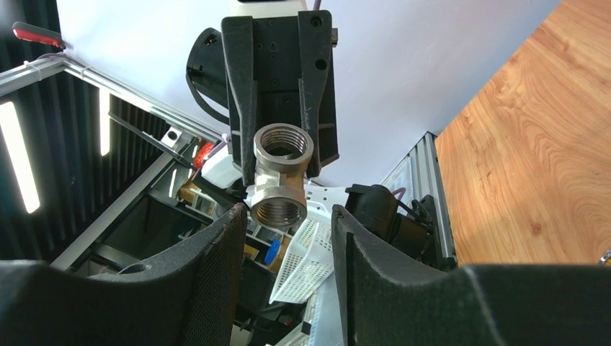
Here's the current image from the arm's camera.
depth reading for the stubby silver threaded metal fitting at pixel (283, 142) - 14.4 centimetres
the stubby silver threaded metal fitting lateral offset from jaws - 0.3 centimetres left
